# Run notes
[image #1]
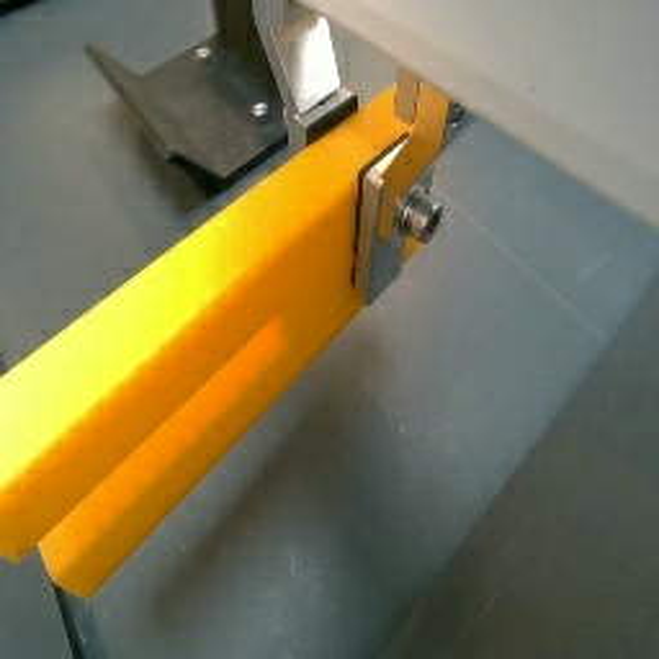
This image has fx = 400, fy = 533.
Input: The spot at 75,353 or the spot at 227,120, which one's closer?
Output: The spot at 75,353.
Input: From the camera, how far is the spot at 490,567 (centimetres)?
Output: 14.3 cm.
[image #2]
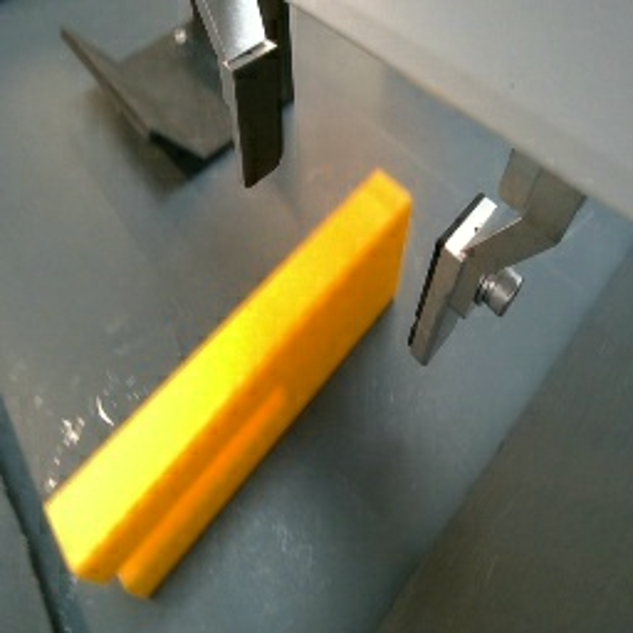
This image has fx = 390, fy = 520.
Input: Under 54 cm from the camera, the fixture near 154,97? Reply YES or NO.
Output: YES.
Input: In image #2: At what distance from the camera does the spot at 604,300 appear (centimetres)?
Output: 18.6 cm.
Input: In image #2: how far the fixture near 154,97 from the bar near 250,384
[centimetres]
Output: 21.6 cm.
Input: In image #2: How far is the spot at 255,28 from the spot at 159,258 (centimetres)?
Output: 12.7 cm.
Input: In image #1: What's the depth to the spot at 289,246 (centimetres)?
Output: 11.2 cm.
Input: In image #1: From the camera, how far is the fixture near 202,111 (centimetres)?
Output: 28.6 cm.
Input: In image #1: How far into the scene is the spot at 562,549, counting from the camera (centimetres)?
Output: 13.3 cm.
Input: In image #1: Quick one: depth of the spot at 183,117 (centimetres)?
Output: 28.4 cm.
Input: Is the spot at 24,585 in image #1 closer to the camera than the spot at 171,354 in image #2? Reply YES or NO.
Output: YES.
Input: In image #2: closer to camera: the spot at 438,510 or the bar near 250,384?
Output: The bar near 250,384.
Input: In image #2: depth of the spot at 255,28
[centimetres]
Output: 12.2 cm.
